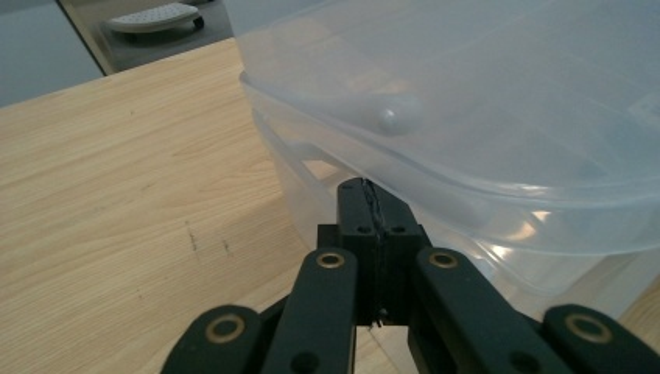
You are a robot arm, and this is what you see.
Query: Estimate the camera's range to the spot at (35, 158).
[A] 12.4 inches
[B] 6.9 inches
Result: A
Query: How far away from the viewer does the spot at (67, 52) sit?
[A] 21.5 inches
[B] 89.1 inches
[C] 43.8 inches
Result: C
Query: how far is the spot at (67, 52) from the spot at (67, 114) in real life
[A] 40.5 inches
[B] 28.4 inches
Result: A
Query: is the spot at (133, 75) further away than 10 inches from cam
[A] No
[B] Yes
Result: B
